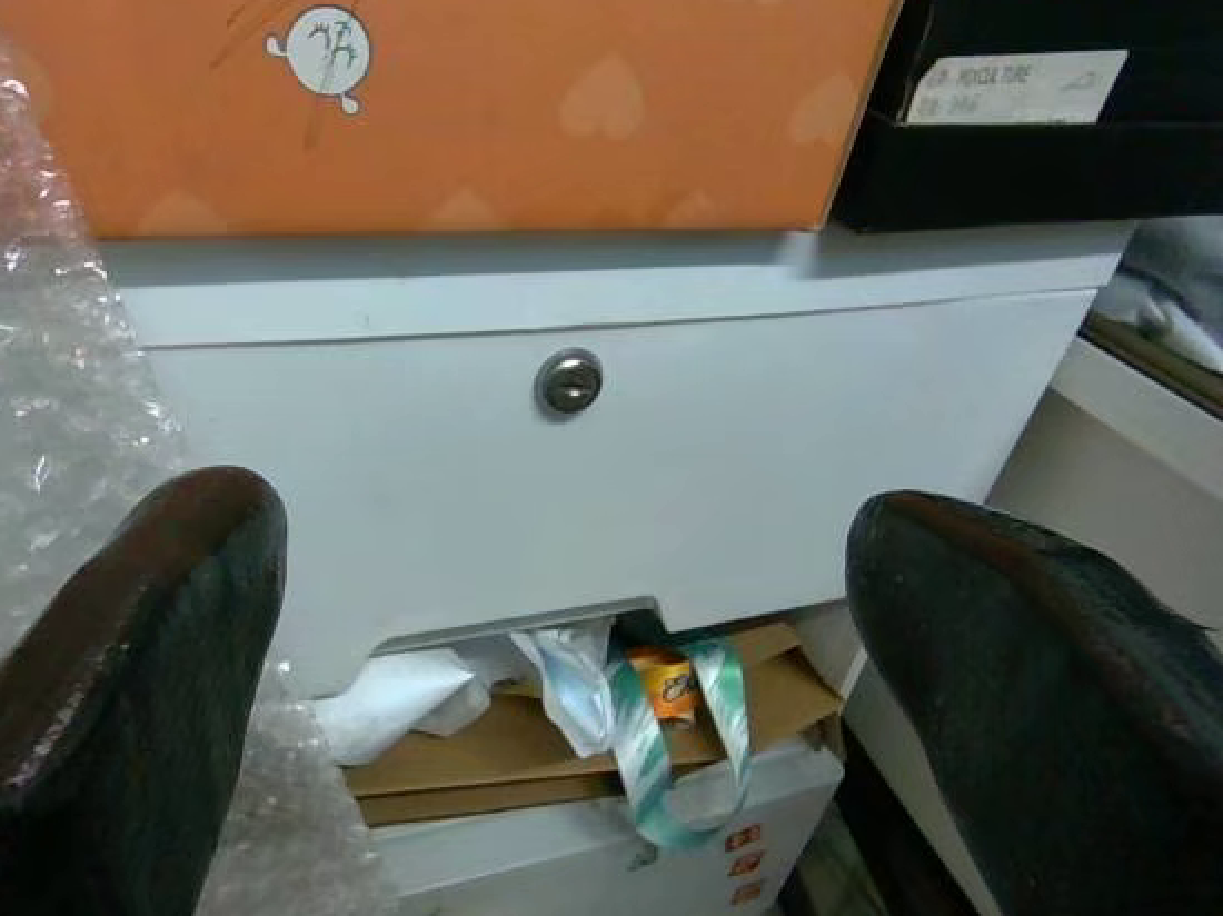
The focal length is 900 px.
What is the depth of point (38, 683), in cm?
6.1
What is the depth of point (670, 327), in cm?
28.1
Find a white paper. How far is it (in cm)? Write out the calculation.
Pixel: (1041, 87)
Opposite edges: (1016, 56), (1018, 122)
Size in the image = sqrt((1018 - 1016)**2 + (122 - 56)**2) = 66 px
Physical size ~ 1.9 cm
Depth = focal length * physical size / size in the image = 900 * 1.9 / 66 = 25.9 cm
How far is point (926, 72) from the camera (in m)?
0.239
